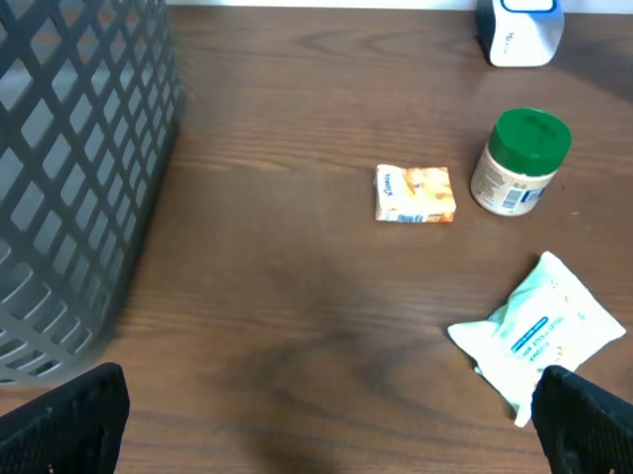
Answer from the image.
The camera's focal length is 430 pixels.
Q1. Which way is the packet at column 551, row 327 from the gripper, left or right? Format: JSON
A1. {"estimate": "right"}

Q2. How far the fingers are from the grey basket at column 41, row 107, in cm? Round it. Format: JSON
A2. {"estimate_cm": 21}

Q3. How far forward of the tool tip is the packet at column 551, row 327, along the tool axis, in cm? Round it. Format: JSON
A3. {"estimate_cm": 19}

